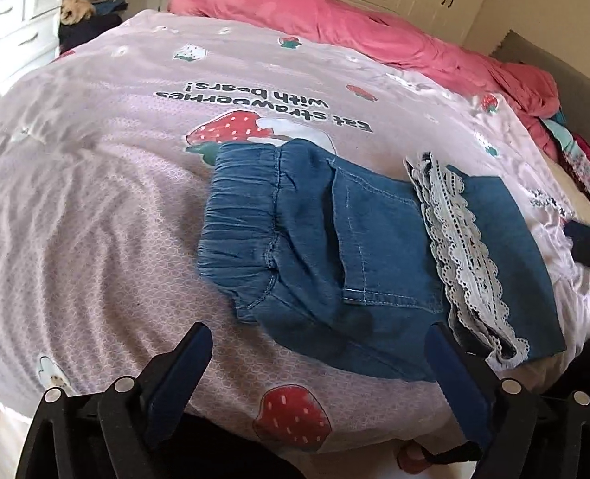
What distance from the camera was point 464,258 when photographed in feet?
0.630

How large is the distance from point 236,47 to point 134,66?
0.678 ft

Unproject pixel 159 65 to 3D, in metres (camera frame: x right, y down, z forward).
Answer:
(-0.201, -0.252, 0.324)

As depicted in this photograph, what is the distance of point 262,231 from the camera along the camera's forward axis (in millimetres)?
146

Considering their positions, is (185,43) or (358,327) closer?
(358,327)

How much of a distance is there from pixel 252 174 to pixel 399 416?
17.5cm

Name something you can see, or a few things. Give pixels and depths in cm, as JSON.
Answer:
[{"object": "strawberry quilt", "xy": [85, 216], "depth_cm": 15.5}, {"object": "pink blanket", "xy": [363, 26], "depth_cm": 68.1}, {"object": "pants", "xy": [354, 253], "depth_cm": 15.9}]

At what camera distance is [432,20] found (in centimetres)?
197.2

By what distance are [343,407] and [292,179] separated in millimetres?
137

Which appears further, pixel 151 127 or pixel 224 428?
pixel 151 127

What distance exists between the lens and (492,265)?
204mm

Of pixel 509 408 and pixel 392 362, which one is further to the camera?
pixel 392 362

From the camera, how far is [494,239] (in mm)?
237

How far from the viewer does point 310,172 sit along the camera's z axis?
0.175 meters

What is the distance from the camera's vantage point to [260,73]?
1.192 ft

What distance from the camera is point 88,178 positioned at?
173mm

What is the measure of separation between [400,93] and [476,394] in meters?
0.594

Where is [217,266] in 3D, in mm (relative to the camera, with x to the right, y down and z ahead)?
(-37, 13, 134)
